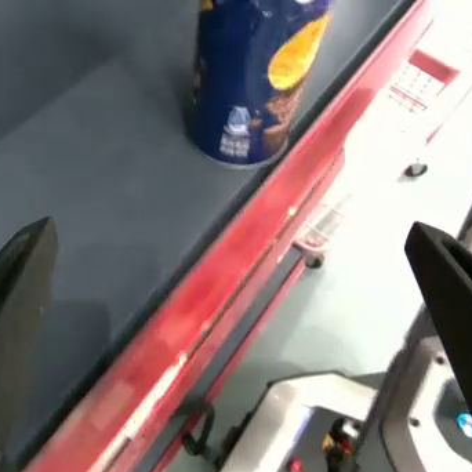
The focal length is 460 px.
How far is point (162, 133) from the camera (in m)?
0.298
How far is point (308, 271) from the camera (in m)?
1.325
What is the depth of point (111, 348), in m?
0.230
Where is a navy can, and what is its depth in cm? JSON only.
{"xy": [258, 42], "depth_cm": 22.0}
